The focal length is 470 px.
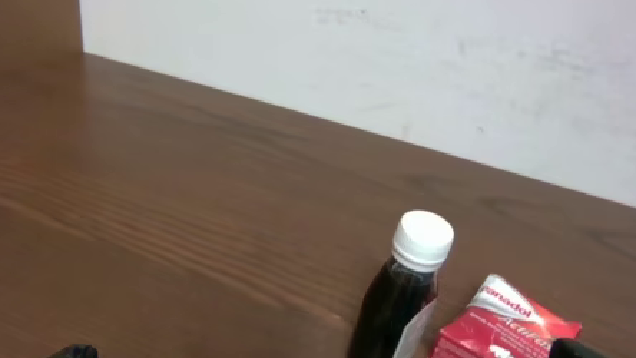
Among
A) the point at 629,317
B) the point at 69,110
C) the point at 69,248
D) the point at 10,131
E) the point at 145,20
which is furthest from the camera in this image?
the point at 145,20

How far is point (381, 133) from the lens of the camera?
62.2 cm

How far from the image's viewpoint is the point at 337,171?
52.1 centimetres

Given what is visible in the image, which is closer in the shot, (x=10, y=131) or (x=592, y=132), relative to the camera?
(x=10, y=131)

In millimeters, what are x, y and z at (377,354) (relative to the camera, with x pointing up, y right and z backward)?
(-105, 35, -273)

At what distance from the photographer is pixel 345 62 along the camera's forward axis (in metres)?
0.59

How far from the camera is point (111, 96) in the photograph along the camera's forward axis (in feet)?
1.93

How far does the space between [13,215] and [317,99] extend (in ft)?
1.25

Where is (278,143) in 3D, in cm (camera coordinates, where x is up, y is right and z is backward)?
(4.1, -4.7, -55.3)

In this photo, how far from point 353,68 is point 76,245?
15.18 inches

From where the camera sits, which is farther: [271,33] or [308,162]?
[271,33]

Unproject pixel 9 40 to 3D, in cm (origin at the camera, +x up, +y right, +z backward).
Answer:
(17.3, -38.6, -58.0)

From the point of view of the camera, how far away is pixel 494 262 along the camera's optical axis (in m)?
0.42

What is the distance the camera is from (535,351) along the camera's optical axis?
285mm

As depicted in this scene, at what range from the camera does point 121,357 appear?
0.27m

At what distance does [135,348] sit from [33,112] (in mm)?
365

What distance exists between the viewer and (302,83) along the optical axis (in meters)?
0.62

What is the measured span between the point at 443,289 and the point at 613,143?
1.060 ft

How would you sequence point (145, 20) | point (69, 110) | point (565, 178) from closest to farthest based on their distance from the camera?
point (69, 110)
point (565, 178)
point (145, 20)

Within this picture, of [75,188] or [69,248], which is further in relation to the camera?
[75,188]

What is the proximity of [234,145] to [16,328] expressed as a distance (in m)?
0.30

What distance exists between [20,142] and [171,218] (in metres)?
0.20

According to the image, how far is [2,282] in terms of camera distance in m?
0.30
